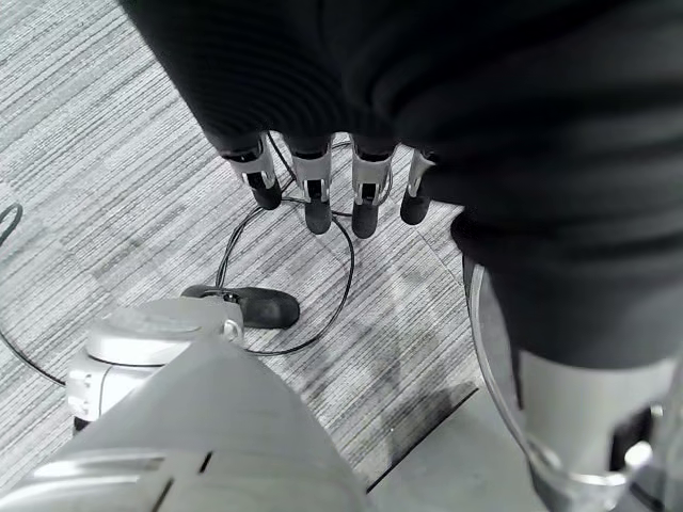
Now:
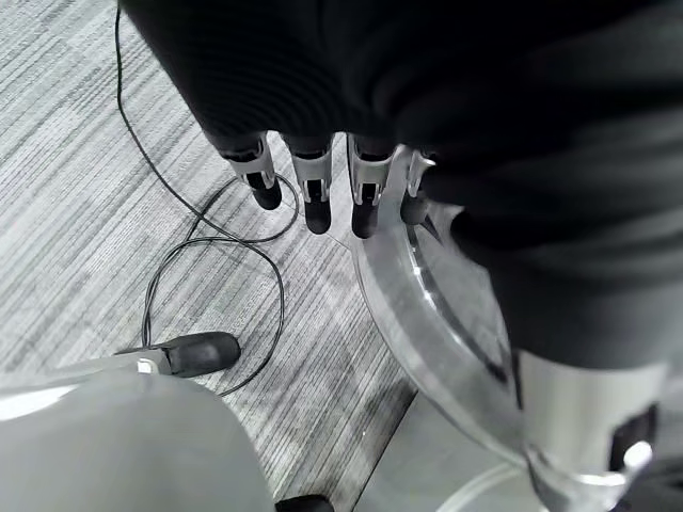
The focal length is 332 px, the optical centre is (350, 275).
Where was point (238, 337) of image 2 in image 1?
[300, 303]
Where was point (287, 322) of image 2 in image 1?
[349, 301]
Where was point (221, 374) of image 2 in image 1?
[276, 333]
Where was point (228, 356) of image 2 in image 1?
[288, 318]
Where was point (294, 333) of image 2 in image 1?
[352, 313]
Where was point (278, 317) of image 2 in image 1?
[341, 294]
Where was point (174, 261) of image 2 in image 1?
[261, 215]
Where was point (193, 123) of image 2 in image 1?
hidden
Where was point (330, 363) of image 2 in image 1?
[378, 352]
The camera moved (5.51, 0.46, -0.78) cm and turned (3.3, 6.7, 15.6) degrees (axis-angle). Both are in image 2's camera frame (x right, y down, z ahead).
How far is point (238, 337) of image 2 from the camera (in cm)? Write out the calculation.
Same point in image 1: (300, 303)
Lens distortion: small
Corrected for the turn = (300, 303) rotated by (-3.3, -6.7, -15.6) degrees = (272, 341)
Disparity in x = 272 − 238 = 34 px
Pixels from centre = 272 − 350 = -78 px
Depth = (focal length × move right − pixels from centre × move ahead) ÷ disparity = (332 × 5.51 − (-78) × (-0.78)) ÷ 34 = (1829.32 − 60.84) ÷ 34 = 1768.48 ÷ 34 = 52.0 cm
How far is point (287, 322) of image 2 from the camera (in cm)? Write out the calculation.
Same point in image 1: (349, 301)
Lens distortion: small
Corrected for the turn = (349, 301) rotated by (-3.3, -6.7, -15.6) degrees = (320, 325)
Disparity in x = 320 − 287 = 33 px
Pixels from centre = 320 − 350 = -30 px
Depth = (focal length × move right − pixels from centre × move ahead) ÷ disparity = (332 × 5.51 − (-30) × (-0.78)) ÷ 33 = (1829.32 − 23.4) ÷ 33 = 1805.92 ÷ 33 = 54.7 cm
